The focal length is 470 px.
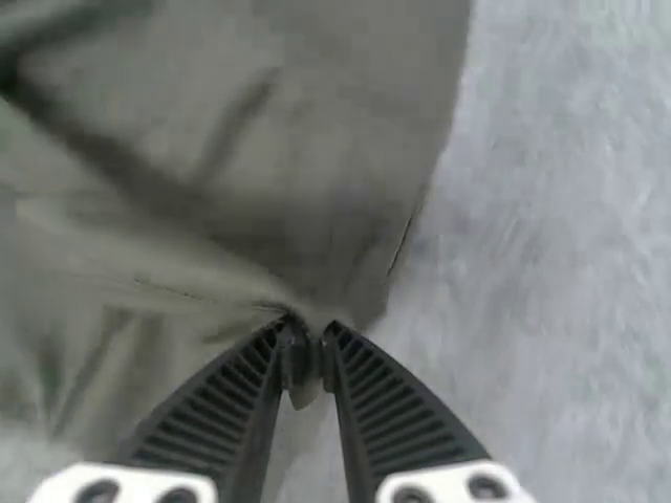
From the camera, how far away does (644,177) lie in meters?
0.265

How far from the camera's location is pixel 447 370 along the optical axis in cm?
24.6

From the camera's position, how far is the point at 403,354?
0.797 ft

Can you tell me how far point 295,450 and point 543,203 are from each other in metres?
0.181

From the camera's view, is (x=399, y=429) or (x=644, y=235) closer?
(x=399, y=429)

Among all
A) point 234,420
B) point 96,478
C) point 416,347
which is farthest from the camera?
point 416,347

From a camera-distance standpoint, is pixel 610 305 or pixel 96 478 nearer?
pixel 96 478

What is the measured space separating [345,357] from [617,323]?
0.692 feet

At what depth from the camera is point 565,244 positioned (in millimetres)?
255

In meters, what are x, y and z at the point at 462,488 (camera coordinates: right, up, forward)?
(0.020, -0.037, 0.073)

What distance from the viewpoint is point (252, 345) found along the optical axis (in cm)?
11.6

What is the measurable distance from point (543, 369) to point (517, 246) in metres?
0.067

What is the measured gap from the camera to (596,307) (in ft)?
0.849

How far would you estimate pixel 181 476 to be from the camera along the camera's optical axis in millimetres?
73

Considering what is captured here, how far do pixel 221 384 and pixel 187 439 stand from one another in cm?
1.6

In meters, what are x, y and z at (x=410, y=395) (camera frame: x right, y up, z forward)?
(0.017, -0.031, 0.100)

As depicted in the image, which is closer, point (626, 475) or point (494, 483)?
point (494, 483)

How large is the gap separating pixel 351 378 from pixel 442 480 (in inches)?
1.42

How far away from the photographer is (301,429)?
239 mm

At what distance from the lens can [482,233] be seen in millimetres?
249

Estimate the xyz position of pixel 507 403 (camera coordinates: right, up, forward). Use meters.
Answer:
(0.093, -0.083, 0.251)

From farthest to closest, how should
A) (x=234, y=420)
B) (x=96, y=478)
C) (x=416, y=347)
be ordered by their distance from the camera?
(x=416, y=347)
(x=234, y=420)
(x=96, y=478)

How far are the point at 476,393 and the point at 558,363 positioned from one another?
4.8 cm
